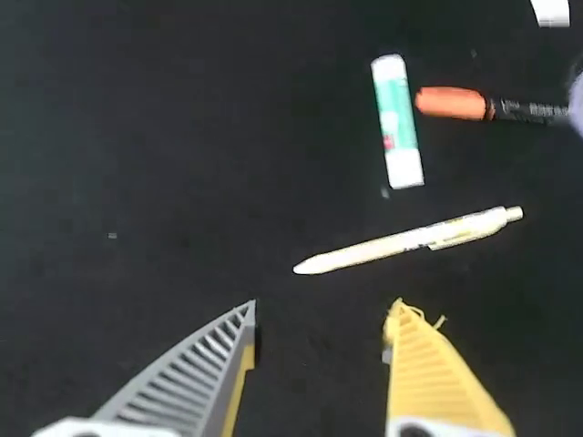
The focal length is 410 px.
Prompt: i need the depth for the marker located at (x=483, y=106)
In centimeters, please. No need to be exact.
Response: roughly 26 centimeters

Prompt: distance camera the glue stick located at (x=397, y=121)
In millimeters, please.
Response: roughly 265 millimeters

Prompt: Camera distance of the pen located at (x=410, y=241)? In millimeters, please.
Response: roughly 269 millimeters

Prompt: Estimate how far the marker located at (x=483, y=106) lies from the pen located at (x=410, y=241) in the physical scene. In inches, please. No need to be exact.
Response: roughly 4 inches

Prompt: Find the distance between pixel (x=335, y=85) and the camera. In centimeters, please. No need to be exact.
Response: roughly 27 centimeters

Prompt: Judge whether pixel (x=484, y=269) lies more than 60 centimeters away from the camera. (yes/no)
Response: no

